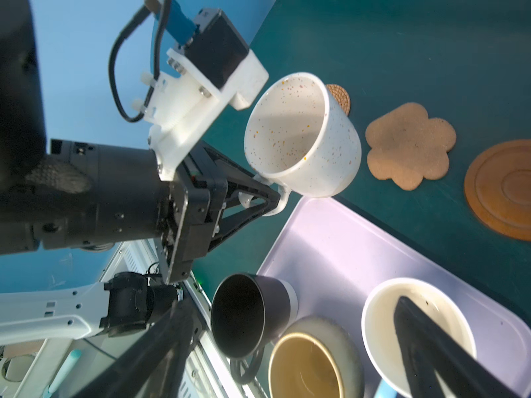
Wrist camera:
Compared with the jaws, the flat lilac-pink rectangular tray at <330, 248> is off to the right.
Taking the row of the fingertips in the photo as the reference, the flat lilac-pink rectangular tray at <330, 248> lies above it.
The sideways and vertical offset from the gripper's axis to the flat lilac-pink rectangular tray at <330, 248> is 2.7 in to the right and 5.9 in down.
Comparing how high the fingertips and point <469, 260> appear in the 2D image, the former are lower.
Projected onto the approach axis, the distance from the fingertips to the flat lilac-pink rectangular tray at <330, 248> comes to 8.0 in.
